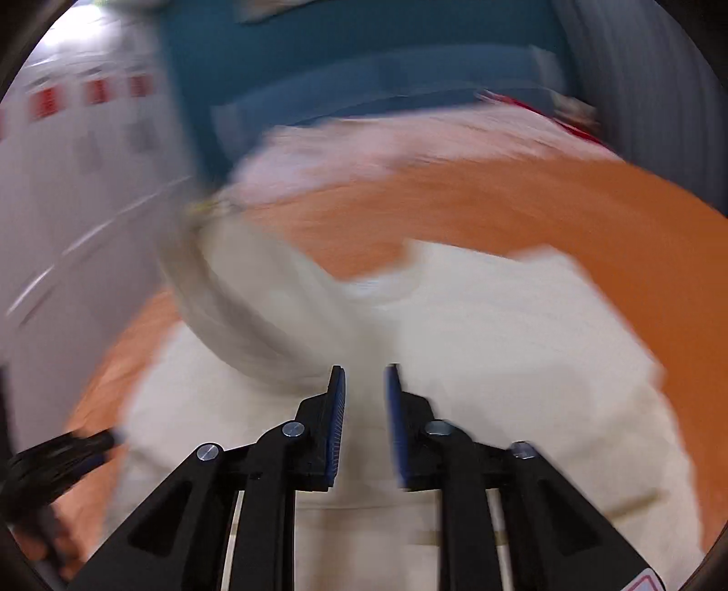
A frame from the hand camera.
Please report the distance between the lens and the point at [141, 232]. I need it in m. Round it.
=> Approximately 1.10 m.
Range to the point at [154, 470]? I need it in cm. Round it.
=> Looks like 18 cm.
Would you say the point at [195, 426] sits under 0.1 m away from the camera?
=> no
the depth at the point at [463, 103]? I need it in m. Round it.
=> Looks like 1.13 m.
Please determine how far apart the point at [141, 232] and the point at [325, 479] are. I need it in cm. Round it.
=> 162 cm
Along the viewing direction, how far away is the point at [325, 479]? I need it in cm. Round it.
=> Its depth is about 7 cm.
